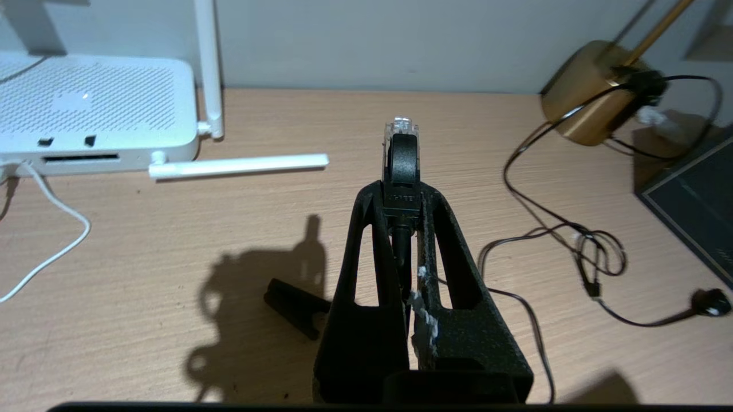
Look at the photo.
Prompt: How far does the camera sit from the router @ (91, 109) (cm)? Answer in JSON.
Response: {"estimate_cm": 35}

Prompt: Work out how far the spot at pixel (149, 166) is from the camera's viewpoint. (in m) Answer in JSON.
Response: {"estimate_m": 0.34}

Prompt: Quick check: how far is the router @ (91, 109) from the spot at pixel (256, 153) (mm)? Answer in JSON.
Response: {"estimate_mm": 159}

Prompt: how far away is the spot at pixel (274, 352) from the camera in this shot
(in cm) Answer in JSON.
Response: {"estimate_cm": 32}

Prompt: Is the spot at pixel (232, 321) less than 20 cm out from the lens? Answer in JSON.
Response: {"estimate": false}

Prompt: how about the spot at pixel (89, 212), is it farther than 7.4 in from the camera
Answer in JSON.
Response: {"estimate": true}

